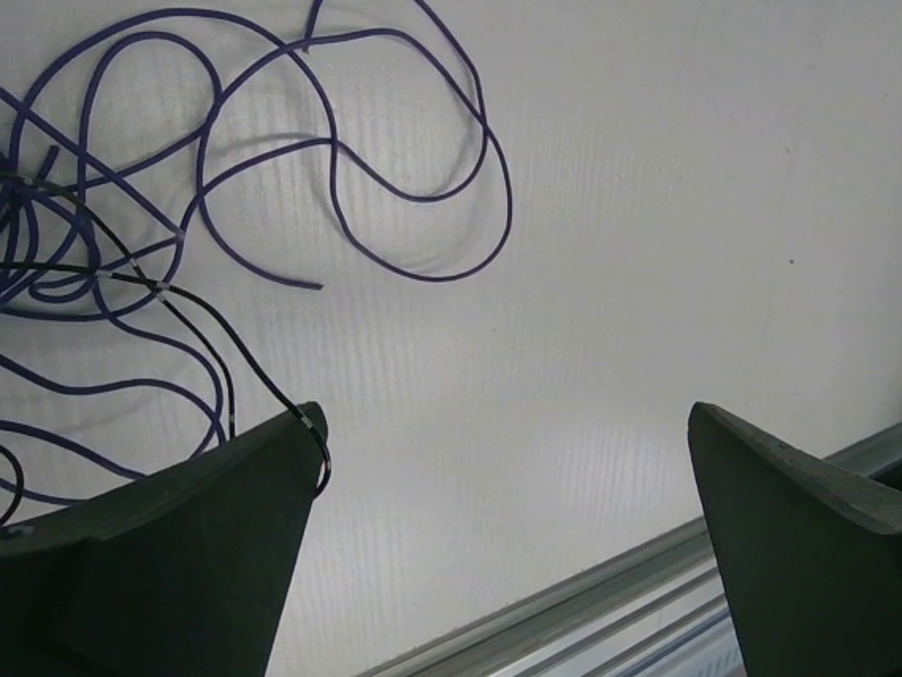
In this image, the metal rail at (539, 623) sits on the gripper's right.
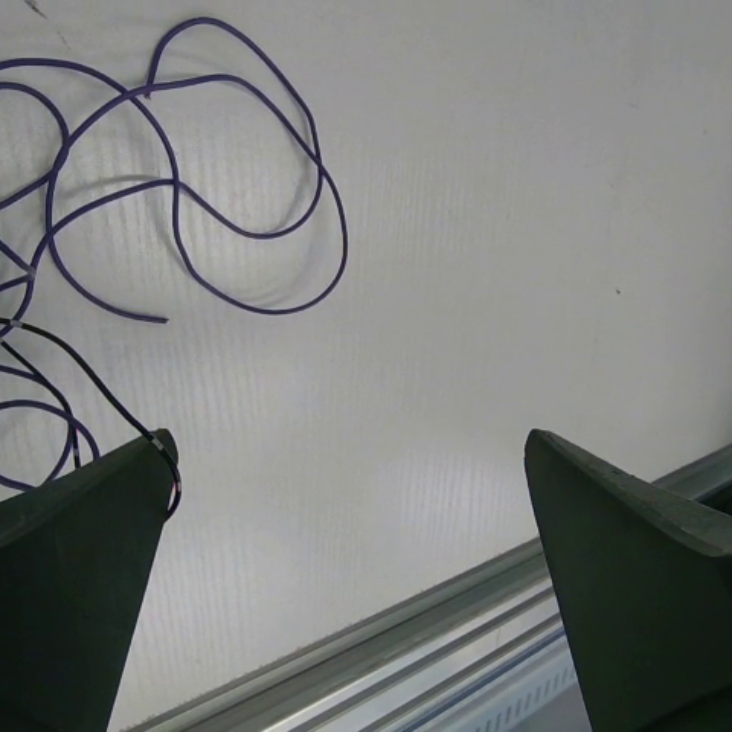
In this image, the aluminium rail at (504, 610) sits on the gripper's right.
